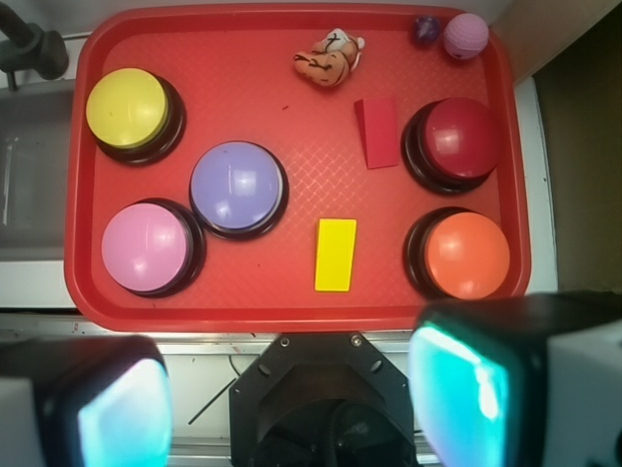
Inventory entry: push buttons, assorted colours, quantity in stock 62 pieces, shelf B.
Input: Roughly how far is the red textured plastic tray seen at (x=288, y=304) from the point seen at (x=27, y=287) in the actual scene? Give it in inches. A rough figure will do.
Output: 10 inches
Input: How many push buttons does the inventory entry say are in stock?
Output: 62 pieces
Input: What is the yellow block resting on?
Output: The red tray
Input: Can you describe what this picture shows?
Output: A robot gripper is above a red tray that holds several colourful round buttons, two blocks, two small balls and a small orange striped object.
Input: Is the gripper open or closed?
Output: Open
